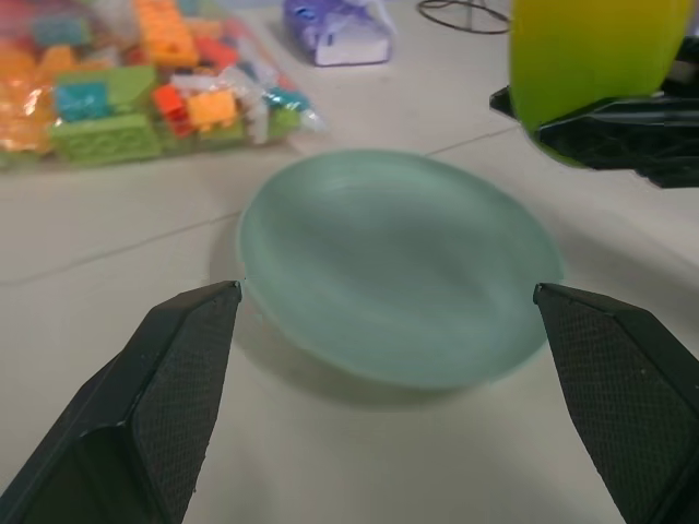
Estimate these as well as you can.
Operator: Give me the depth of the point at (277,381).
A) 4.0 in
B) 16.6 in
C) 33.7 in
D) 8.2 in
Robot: D
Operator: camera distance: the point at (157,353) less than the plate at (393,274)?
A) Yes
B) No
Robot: A
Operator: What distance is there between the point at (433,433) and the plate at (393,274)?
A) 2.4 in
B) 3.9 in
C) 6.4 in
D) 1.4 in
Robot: B
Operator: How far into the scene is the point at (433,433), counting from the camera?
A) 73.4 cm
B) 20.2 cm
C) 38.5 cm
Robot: B
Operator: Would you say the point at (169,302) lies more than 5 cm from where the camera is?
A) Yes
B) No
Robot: A
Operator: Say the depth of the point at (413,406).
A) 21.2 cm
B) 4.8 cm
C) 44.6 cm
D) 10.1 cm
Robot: A
